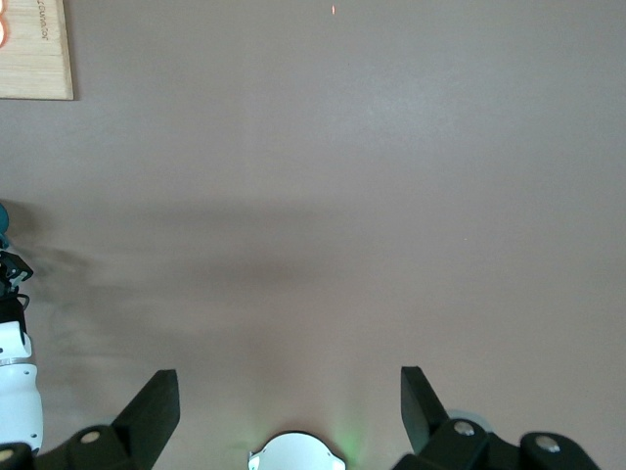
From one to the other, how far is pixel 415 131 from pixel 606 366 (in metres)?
0.53

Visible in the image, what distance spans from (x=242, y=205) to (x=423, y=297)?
345mm

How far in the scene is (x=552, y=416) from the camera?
2.245 feet

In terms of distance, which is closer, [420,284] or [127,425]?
[127,425]

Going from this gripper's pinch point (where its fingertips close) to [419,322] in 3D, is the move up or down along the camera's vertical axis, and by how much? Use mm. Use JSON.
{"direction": "down", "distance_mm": 90}

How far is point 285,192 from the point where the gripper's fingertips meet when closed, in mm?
480

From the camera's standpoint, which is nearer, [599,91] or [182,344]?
[599,91]

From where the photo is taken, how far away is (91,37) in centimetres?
58.8

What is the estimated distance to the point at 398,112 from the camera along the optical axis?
1.923 ft

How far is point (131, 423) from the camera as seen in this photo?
0.374ft

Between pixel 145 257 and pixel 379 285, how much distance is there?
16.18 inches

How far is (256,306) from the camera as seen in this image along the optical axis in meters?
0.67

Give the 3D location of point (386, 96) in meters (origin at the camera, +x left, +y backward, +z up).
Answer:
(-0.110, -0.582, 0.216)

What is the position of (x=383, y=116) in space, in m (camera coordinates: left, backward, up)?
(-0.107, -0.589, 0.188)

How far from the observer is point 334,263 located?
64.5 cm

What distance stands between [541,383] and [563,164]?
386 millimetres

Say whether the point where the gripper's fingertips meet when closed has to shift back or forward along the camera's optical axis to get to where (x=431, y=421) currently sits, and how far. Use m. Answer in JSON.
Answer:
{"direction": "back", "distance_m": 0.050}

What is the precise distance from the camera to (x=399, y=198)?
2.019 ft

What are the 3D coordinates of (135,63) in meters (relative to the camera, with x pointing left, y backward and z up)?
(0.284, -0.593, 0.274)

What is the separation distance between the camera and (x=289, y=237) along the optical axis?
640 mm

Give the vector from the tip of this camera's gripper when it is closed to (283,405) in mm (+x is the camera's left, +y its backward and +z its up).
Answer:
(50, -548, -260)

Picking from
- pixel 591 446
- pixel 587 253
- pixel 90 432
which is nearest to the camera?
pixel 90 432

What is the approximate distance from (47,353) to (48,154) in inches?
14.88

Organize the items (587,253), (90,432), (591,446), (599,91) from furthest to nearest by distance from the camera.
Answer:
(591,446) → (587,253) → (599,91) → (90,432)

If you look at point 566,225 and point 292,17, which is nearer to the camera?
point 292,17

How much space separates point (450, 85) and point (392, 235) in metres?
0.25

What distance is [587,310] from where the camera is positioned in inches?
25.11
